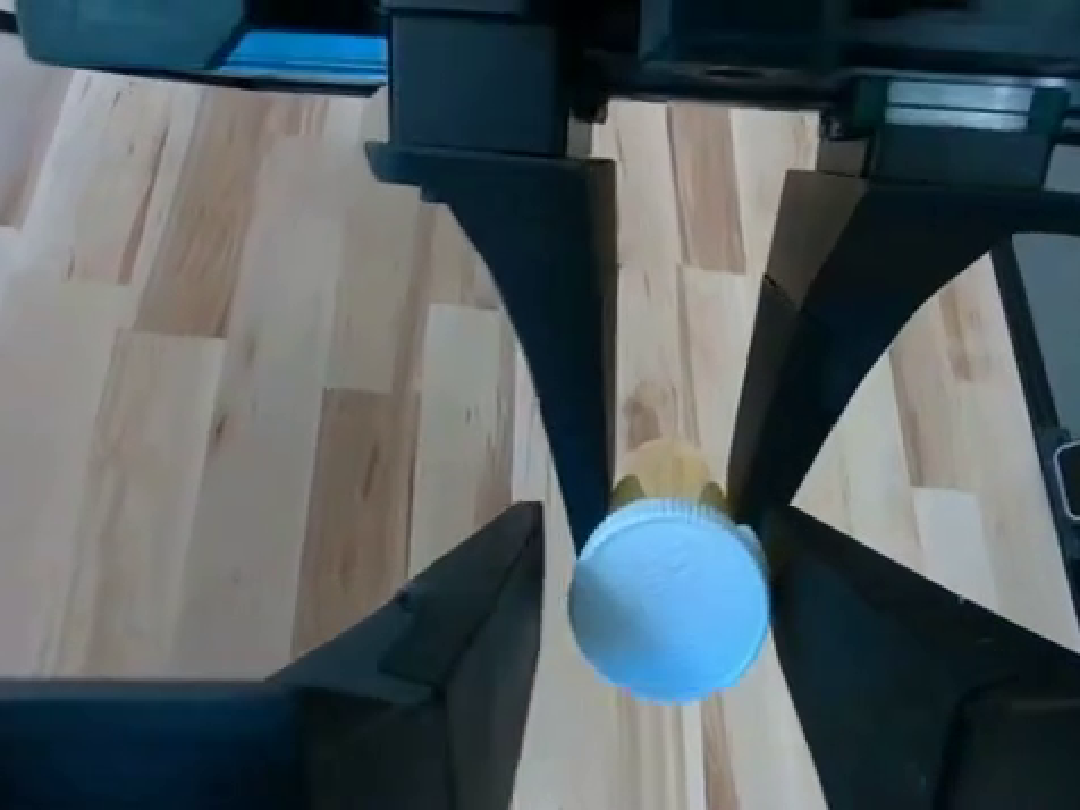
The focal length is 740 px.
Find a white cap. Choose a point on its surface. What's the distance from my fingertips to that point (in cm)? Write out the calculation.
Where the fingertips would meet: pixel (667, 540), depth ≈ 11.0 cm
White cap: pixel (668, 591), depth ≈ 9.1 cm
Ahead = object depth - fingertip depth = 9.1 - 11.0 = -1.9 cm
Right of the fingertips ≈ -0.2 cm
Down from the fingertips ≈ 0.3 cm
Distance = sqrt(ahead^2 + right^2 + down^2) = sqrt((-1.9)^2 + (-0.2)^2 + 0.3^2) = 1.9 cm
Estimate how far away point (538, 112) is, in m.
0.094
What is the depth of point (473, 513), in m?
0.334
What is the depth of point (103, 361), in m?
0.313
